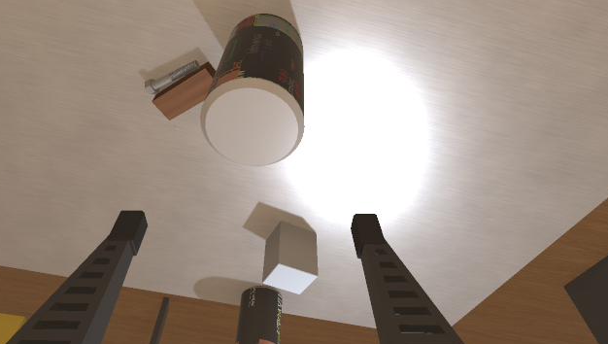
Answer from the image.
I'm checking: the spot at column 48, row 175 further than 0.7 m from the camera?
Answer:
no
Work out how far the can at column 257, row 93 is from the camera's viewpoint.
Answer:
0.206 m
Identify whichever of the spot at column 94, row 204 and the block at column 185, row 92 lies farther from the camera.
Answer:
the spot at column 94, row 204
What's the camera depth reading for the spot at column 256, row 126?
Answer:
0.220 m
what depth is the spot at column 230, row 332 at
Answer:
2.415 m
